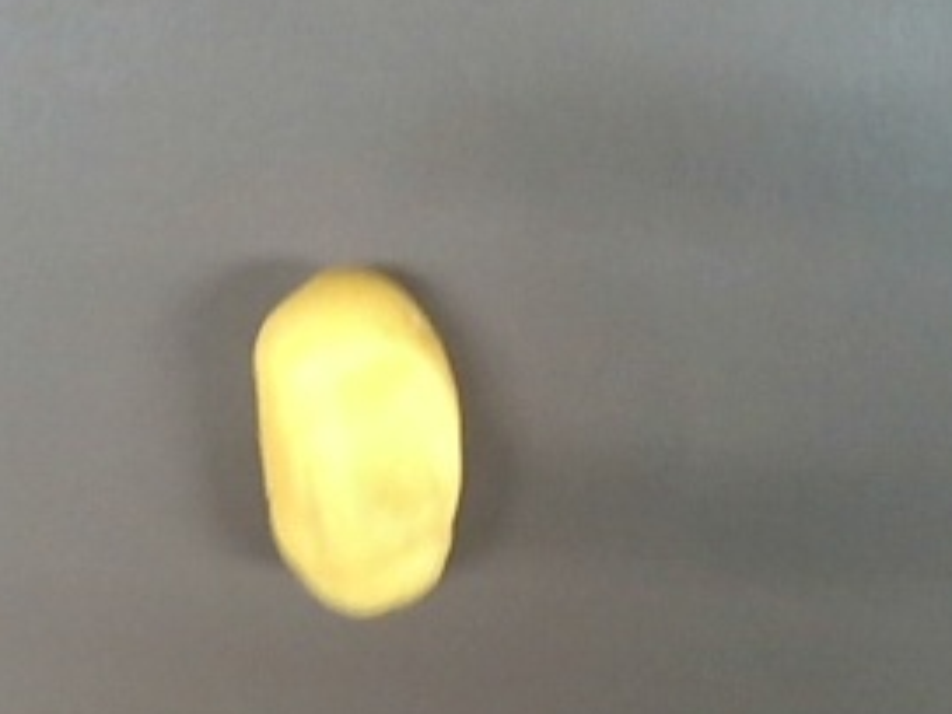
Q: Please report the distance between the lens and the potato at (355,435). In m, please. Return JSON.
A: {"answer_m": 0.341}
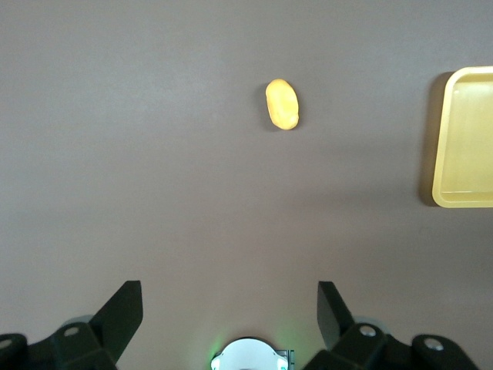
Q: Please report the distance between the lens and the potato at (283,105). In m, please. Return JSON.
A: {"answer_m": 0.535}
